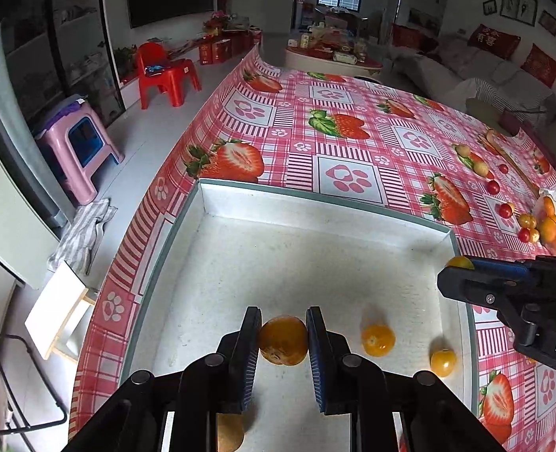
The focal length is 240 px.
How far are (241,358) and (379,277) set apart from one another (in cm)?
13.0

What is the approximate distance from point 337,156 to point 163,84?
5.807 feet

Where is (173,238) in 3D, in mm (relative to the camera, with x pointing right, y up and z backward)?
(-66, -7, -144)

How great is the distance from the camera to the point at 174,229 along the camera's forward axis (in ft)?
0.480

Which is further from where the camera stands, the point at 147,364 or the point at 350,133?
the point at 350,133

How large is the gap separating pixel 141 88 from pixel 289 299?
2.015 meters

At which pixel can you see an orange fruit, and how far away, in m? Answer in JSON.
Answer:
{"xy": [284, 341], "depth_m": 0.100}

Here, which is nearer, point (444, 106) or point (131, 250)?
point (131, 250)

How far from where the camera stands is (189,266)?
0.540 ft

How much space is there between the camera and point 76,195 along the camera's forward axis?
899 mm

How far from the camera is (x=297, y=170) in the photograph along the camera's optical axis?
0.803 feet

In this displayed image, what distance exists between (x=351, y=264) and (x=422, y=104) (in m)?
0.492

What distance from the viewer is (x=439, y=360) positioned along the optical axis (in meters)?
0.120

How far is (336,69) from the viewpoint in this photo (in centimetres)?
134.8

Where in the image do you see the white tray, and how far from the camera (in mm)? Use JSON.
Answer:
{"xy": [321, 207], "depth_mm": 176}

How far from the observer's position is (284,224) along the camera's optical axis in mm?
192

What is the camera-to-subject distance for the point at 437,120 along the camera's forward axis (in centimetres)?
39.5

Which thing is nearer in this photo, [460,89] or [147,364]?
[147,364]

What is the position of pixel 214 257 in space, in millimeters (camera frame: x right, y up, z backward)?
(-46, -22, -171)
